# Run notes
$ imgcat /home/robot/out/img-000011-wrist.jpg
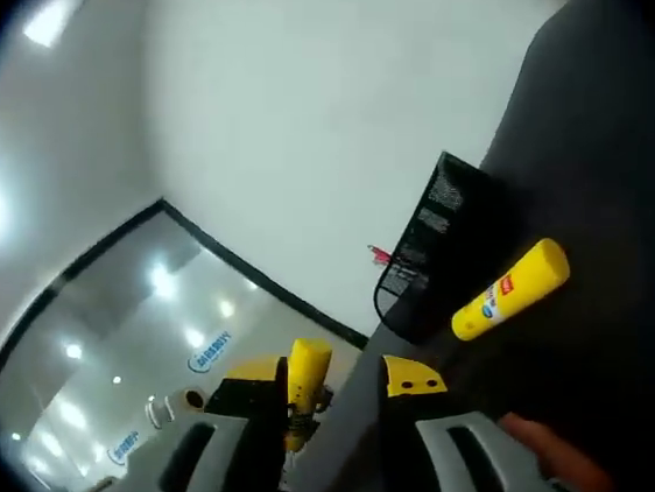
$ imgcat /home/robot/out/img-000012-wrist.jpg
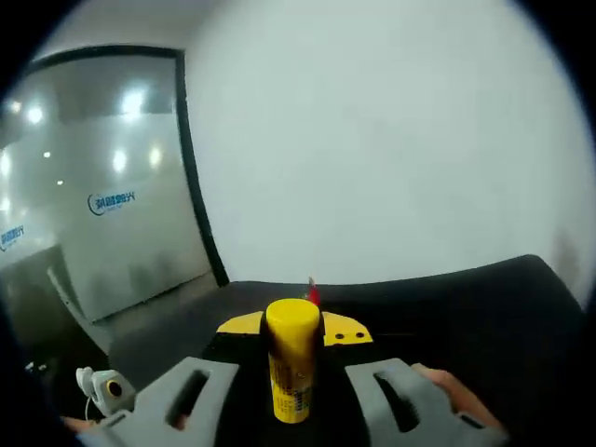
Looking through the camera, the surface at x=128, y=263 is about 0.600 meters away.
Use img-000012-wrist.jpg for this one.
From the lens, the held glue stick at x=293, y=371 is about 0.089 meters away.
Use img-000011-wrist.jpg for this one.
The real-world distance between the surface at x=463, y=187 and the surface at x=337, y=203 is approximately 0.514 meters.
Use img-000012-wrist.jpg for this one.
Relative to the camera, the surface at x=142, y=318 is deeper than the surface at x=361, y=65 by 0.202 meters.
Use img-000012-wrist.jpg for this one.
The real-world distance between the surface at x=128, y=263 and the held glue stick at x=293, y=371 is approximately 0.873 meters.
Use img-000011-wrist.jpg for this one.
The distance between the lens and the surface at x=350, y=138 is 0.612 meters.
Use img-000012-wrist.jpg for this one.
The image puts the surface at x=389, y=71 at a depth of 0.350 meters.
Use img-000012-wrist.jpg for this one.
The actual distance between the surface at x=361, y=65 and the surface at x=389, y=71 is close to 0.079 meters.
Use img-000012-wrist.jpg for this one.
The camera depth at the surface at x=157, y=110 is 0.754 meters.
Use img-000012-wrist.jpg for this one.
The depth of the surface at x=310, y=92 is 0.486 meters.
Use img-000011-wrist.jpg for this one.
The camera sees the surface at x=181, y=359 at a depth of 0.843 meters.
